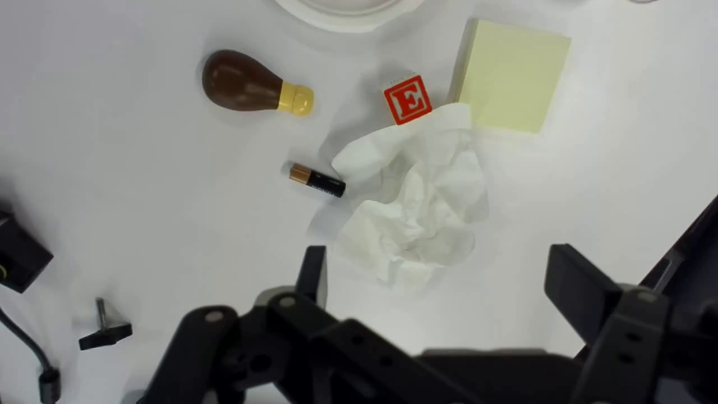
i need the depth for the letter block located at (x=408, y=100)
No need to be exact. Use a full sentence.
From where the picture was taken, the letter block located at (x=408, y=100) is about 31 cm away.
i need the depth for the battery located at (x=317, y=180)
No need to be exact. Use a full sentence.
From where the picture was taken, the battery located at (x=317, y=180) is about 34 cm away.
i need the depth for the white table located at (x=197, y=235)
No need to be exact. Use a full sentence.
From where the picture was taken, the white table located at (x=197, y=235) is about 37 cm away.
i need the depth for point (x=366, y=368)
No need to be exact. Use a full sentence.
From where the picture was taken, point (x=366, y=368) is about 8 cm away.
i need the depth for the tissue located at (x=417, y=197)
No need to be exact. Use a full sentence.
From where the picture was taken, the tissue located at (x=417, y=197) is about 36 cm away.
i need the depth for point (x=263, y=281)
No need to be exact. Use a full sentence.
From where the picture was taken, point (x=263, y=281) is about 40 cm away.
